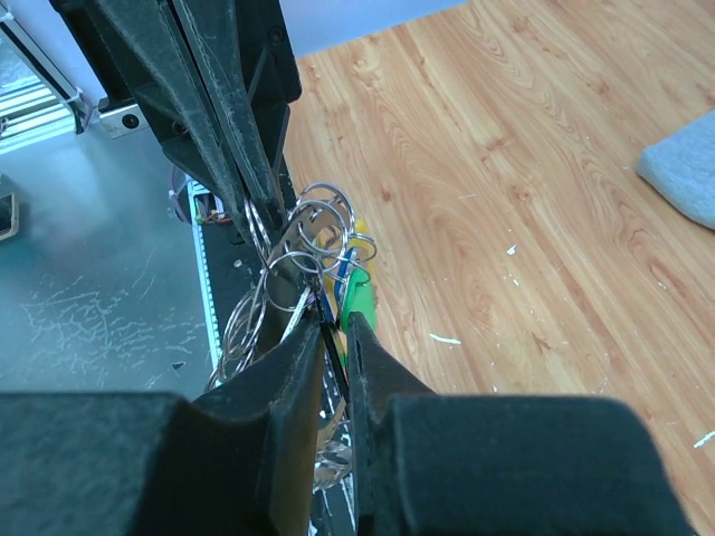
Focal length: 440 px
Give me the range from the camera to the surface at (x=301, y=128). (Unit: mm)
666
Give me the range from the camera to the surface at (x=37, y=256). (Unit: mm)
619
Give me the range from the camera to the surface at (x=194, y=88). (Unit: mm)
115
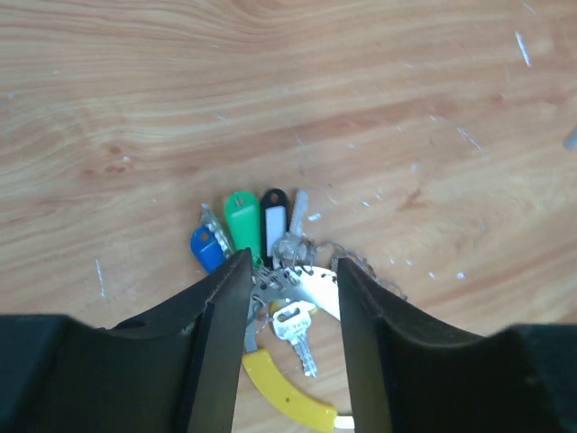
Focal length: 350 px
Give me the range from the camera to the surface at (x=408, y=13). (Unit: mm)
249
Give me the range from the camera to the surface at (x=353, y=77). (Unit: mm)
238
Give me the range from the camera to the surface at (x=200, y=100). (Unit: mm)
211
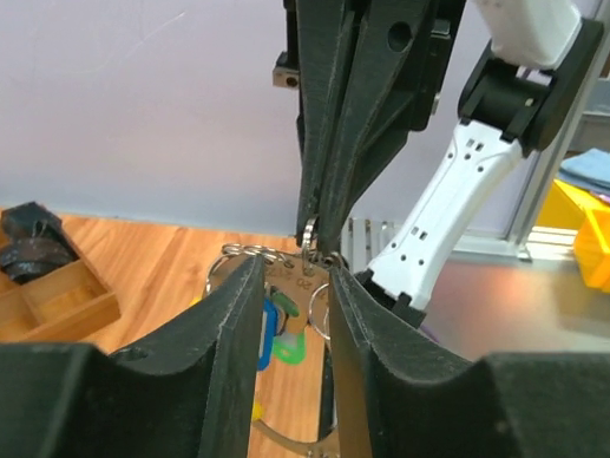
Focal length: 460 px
Give me the range from the camera to the surface at (x=58, y=207). (Unit: mm)
854
Give me the range from the camera to the surface at (x=437, y=334). (Unit: mm)
632
Give me the range from the camera to the surface at (x=309, y=260). (Unit: mm)
169
